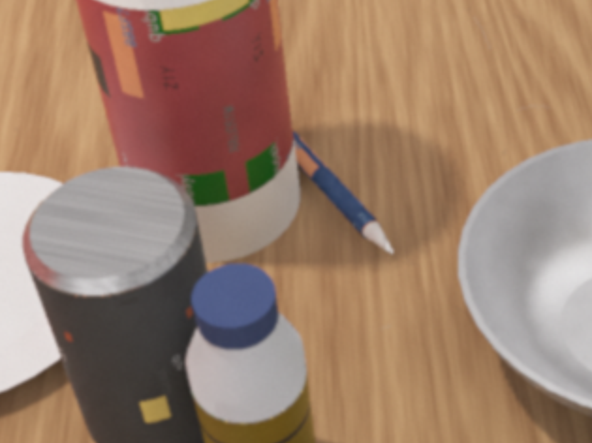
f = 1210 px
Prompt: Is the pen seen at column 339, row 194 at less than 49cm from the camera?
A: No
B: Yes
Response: A

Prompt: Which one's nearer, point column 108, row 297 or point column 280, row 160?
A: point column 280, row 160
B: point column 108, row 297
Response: B

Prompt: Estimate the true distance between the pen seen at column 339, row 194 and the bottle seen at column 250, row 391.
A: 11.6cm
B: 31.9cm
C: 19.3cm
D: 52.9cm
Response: C

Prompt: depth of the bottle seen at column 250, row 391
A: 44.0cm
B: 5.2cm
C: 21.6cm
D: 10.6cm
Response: A

